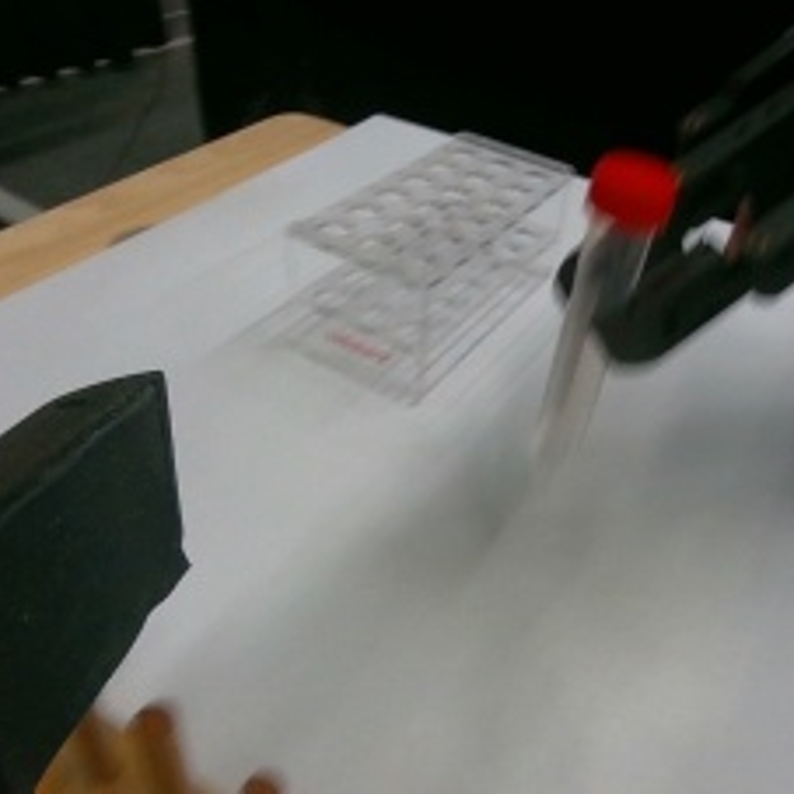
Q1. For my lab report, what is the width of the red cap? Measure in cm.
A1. The estimated width of the red cap is 2.0 centimeters.

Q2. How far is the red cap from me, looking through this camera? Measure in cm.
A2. The red cap appears at a camera distance of 18.2 centimeters.

